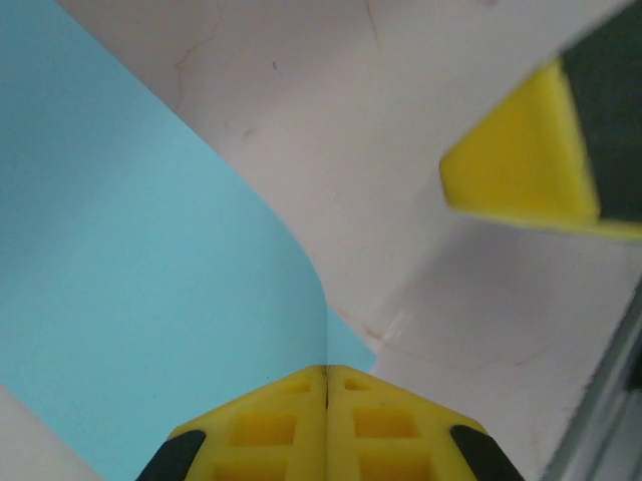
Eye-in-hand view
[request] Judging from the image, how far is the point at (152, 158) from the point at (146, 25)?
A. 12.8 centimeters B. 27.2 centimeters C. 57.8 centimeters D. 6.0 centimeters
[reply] D.
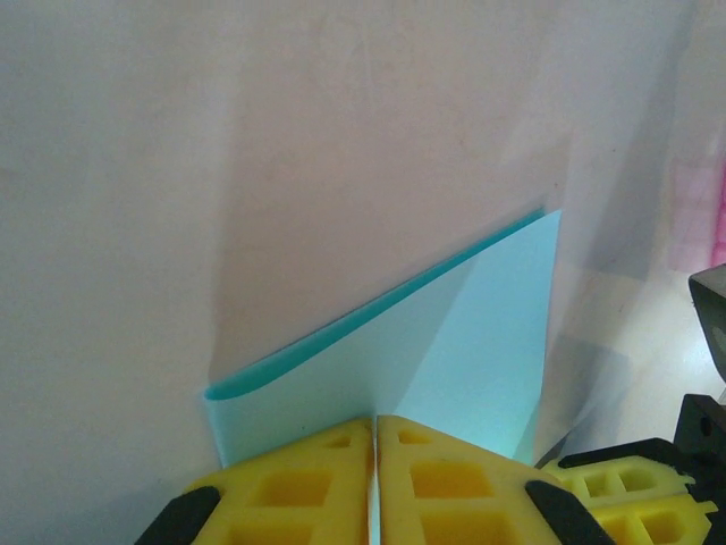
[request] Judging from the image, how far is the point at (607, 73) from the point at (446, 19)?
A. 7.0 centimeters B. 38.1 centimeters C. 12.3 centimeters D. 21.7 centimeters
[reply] A.
